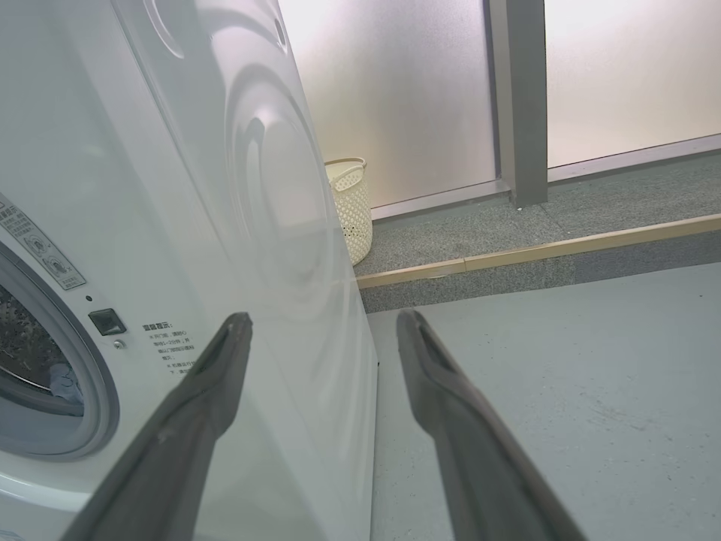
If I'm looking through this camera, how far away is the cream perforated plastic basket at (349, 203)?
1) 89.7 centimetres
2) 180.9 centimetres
1) 89.7 centimetres
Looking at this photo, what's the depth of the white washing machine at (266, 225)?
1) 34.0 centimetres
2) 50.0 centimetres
1) 34.0 centimetres
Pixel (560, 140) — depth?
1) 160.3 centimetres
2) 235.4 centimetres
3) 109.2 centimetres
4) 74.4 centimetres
3) 109.2 centimetres
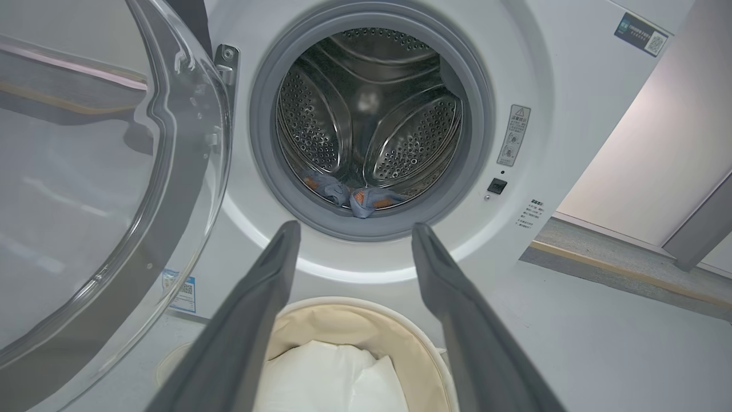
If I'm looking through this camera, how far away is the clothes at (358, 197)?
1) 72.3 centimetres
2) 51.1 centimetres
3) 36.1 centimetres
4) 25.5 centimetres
2) 51.1 centimetres
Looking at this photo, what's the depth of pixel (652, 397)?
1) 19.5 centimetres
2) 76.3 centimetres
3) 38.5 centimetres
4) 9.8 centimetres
2) 76.3 centimetres
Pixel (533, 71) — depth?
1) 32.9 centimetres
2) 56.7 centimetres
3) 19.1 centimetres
1) 32.9 centimetres
